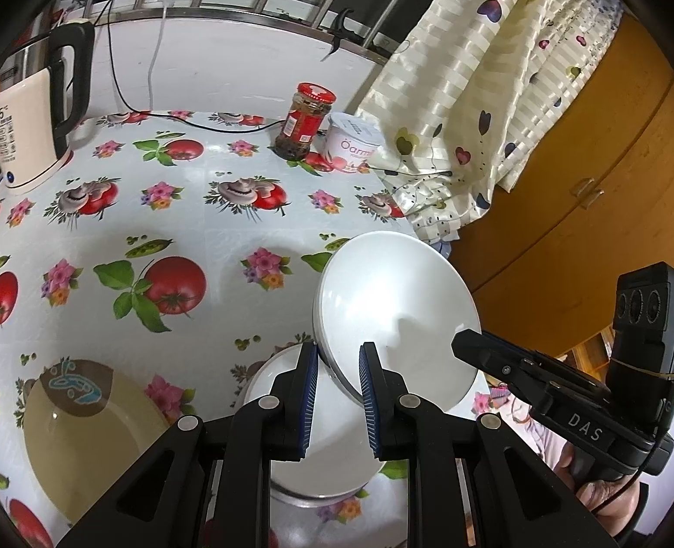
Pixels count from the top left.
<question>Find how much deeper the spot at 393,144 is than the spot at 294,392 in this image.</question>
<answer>52.5 centimeters.</answer>
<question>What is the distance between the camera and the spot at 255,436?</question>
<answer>It's 6.1 centimeters away.</answer>
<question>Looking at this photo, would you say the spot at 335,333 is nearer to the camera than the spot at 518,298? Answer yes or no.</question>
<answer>yes</answer>
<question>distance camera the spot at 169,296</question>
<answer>Depth: 22.1 centimeters.</answer>
